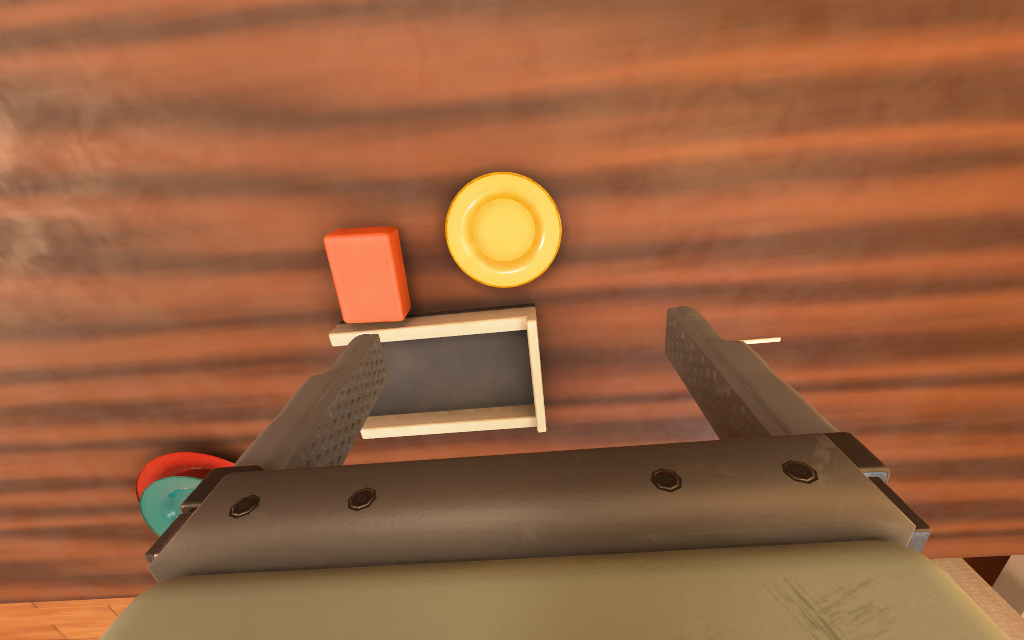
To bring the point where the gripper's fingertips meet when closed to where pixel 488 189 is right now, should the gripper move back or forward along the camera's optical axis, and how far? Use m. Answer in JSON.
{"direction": "forward", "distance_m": 0.137}

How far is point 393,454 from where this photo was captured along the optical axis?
42.6 centimetres

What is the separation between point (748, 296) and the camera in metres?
0.34

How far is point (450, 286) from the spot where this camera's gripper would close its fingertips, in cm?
19.4

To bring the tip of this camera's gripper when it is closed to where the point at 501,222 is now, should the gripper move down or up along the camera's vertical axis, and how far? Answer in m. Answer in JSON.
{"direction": "up", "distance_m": 0.084}

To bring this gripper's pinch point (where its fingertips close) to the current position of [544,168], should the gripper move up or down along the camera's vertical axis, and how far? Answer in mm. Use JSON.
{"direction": "up", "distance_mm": 121}

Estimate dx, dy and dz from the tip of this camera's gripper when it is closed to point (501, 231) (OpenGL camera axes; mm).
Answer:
(-12, 78, -157)

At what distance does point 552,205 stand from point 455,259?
0.277ft

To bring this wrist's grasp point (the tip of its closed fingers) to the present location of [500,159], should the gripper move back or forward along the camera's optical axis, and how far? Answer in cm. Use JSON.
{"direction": "forward", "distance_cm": 14.0}

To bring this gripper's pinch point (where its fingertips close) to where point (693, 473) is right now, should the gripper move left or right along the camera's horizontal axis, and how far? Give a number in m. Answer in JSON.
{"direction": "right", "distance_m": 0.026}

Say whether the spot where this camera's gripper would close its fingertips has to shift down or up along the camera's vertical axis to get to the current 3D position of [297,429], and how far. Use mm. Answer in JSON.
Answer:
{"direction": "down", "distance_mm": 20}

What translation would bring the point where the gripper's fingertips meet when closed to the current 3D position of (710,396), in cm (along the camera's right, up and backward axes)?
(5.4, -1.3, 4.3)

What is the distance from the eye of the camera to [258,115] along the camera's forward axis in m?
0.29

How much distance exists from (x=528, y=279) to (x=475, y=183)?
0.08 metres

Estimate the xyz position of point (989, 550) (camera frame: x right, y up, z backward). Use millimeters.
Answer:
(540, -261, -468)

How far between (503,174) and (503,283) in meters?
0.08

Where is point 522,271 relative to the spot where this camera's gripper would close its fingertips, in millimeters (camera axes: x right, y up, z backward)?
(4, 47, -163)

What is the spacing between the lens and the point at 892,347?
14.24 inches

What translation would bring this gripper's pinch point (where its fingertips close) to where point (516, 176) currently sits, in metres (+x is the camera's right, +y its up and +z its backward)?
(-0.001, 0.112, -0.132)

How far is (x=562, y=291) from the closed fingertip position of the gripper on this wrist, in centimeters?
18.9
